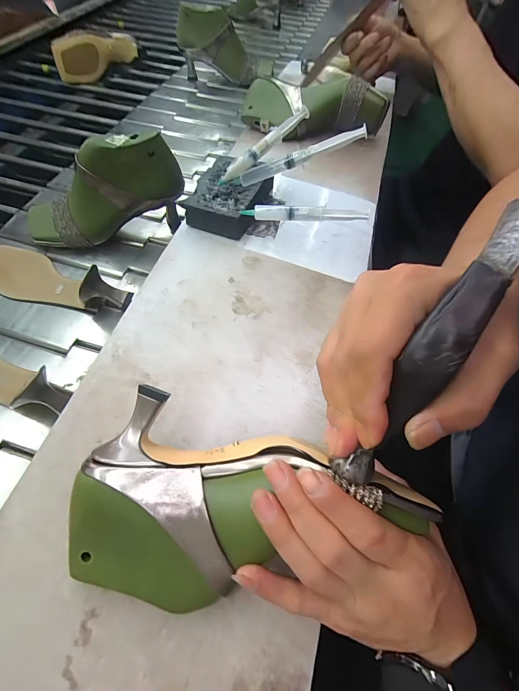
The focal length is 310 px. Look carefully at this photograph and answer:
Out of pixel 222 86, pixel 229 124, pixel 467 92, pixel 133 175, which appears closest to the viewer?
pixel 133 175

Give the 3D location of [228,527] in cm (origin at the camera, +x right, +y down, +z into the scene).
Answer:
(-2.0, 11.7, 19.7)

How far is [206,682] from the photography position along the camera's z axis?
192mm

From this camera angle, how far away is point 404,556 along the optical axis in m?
0.171

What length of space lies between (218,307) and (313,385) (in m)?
0.133

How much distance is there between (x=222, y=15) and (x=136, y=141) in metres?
0.537

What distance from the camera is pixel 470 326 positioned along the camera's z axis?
5.37 inches

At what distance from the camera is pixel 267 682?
19.4 cm

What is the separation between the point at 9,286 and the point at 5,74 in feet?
2.533

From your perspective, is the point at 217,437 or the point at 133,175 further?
the point at 133,175

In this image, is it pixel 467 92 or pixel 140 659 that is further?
pixel 467 92

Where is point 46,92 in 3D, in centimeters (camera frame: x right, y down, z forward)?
(-50.8, -60.2, 73.3)

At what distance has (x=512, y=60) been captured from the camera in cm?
48.3

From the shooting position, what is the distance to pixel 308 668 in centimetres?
19.9

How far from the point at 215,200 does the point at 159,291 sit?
0.469 ft

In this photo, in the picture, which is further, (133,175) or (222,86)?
(222,86)

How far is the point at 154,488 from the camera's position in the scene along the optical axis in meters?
0.205

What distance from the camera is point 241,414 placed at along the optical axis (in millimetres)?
285

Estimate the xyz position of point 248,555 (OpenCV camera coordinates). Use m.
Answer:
(-0.007, 0.131, 0.192)

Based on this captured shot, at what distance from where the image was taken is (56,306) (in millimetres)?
402

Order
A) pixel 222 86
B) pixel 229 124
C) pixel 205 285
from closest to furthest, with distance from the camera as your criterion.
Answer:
pixel 205 285, pixel 229 124, pixel 222 86

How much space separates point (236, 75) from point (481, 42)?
1.857 feet

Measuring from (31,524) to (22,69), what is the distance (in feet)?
3.591
